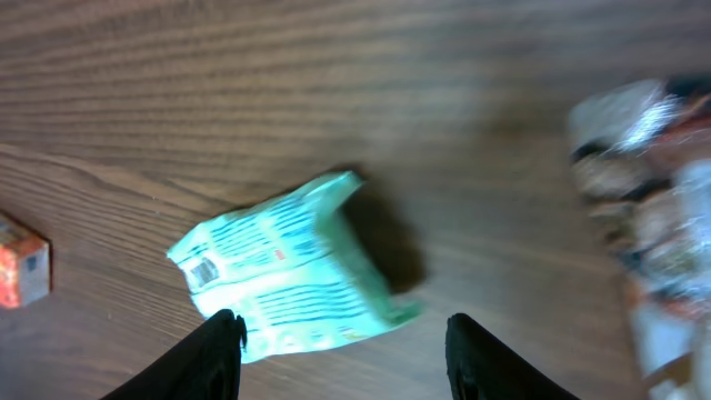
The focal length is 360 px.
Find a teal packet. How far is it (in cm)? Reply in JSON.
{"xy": [274, 265], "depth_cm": 15.6}
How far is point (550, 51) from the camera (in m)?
0.119
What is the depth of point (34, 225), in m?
0.253
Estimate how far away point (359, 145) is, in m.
0.152
